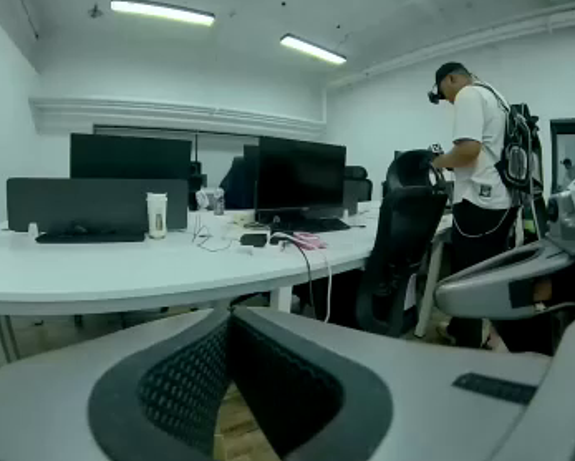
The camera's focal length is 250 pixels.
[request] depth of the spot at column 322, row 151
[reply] Roughly 1.34 metres
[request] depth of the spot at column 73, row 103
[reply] Roughly 2.23 metres
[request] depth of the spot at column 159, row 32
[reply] Roughly 2.74 metres
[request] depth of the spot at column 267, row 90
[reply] Roughly 4.09 metres
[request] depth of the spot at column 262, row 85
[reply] Roughly 4.01 metres
